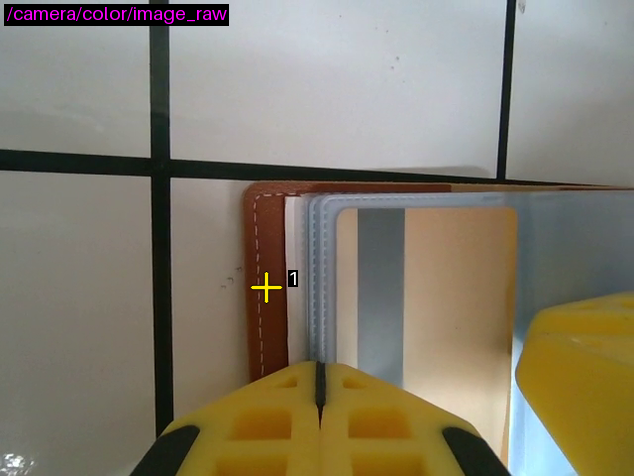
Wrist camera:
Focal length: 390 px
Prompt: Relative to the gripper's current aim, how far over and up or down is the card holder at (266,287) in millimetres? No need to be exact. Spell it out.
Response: left by thirteen millimetres / up by twenty-one millimetres

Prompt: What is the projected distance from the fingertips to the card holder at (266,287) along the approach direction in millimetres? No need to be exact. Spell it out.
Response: nine millimetres

